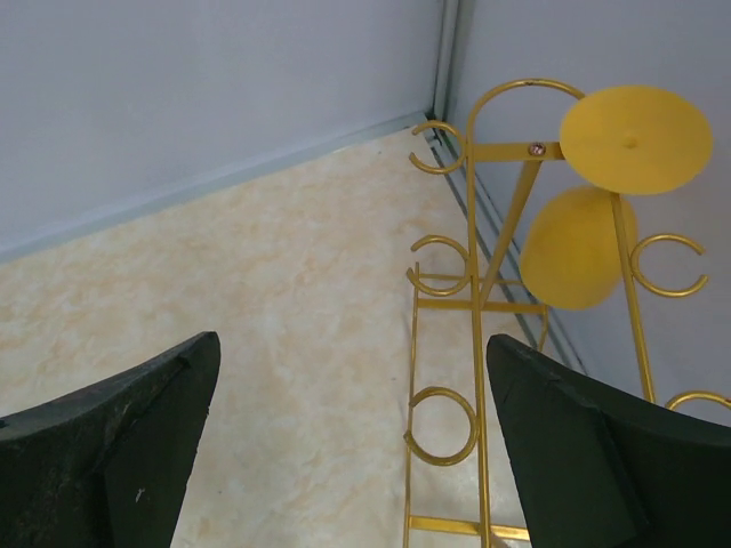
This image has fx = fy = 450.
[request] Quick sanity check: the spot at <313, 144> more than 1500 millimeters out from the camera? Answer yes or no.
[reply] no
[request] depth from camera for the spot at <355, 46>
A rough figure will do.
[reply] 562 millimeters
[request] Could you tell me how far apart the spot at <355, 46> and the spot at <548, 337> really are? A rough figure will do.
[reply] 439 millimeters
[request] Is the spot at <615, 344> more distant from the camera than 300 millimeters? Answer yes or no.
[reply] yes
[request] How far from the camera would you say the spot at <511, 377> is? A rough figure will do.
[reply] 126 millimeters
[request] Less than 1000 millimeters between the lens and the spot at <280, 263>? Answer yes or no.
[reply] yes
